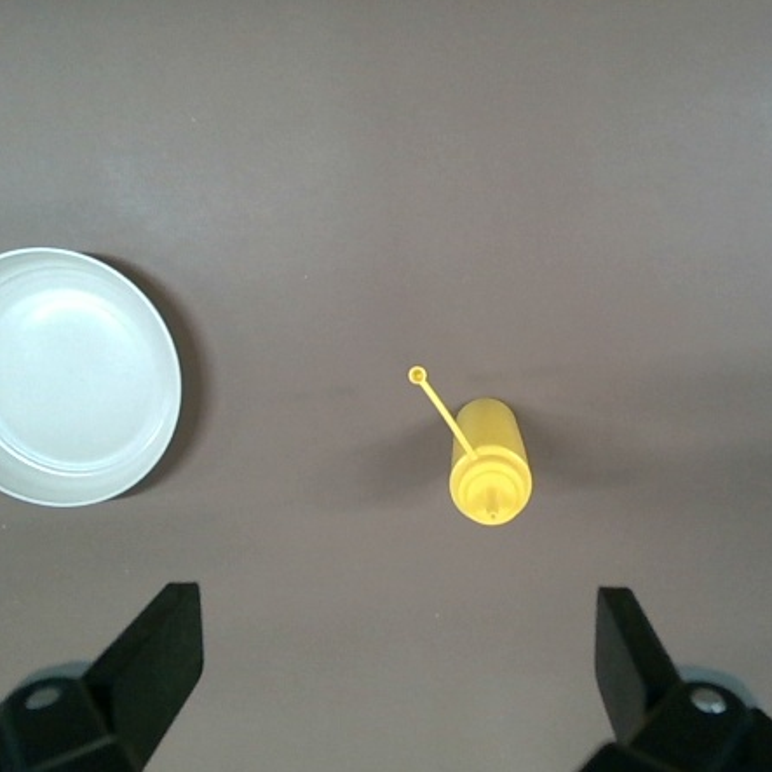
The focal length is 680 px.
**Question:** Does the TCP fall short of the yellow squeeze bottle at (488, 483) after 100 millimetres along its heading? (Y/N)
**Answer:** Y

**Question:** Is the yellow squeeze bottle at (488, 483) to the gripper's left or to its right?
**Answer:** right

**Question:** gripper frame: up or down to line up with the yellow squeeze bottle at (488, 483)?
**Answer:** down

